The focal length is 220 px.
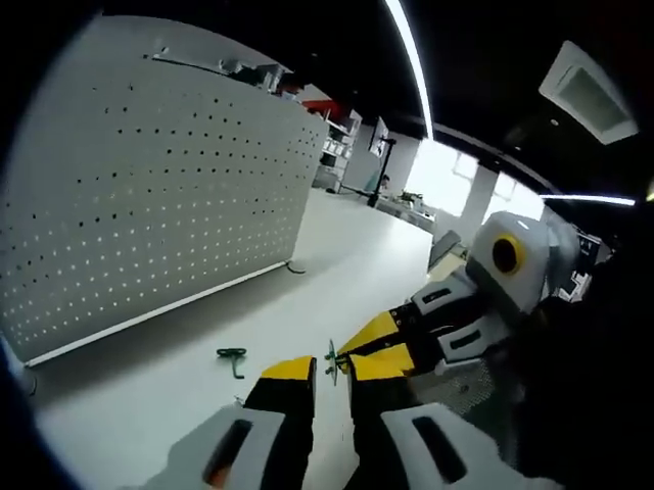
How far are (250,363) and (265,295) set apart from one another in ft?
0.56

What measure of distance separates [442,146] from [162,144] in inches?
228.03

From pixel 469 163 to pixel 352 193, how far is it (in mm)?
3876

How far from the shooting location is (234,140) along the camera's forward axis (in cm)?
27.6

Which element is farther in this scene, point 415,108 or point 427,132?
point 427,132

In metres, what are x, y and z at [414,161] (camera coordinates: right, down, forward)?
(2.138, -2.299, 4.752)

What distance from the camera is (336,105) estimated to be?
153.46 inches

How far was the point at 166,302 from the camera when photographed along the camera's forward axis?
281mm

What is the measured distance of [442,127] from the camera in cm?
369.9

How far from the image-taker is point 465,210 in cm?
443.8

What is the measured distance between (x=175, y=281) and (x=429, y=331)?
0.36 m

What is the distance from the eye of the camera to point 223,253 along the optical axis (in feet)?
1.20

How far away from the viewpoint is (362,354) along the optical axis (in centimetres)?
13.8

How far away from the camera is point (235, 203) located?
13.36 inches

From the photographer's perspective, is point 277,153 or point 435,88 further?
point 435,88

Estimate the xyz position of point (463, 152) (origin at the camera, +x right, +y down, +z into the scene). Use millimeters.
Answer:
(3322, -2498, 4144)

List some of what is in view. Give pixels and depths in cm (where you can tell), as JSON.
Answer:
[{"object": "small wire hook", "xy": [297, 272]}, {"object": "white perforated mounting plate", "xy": [153, 184], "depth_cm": 19.8}]

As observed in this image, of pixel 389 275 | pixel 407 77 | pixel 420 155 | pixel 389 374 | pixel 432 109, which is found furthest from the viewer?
pixel 420 155
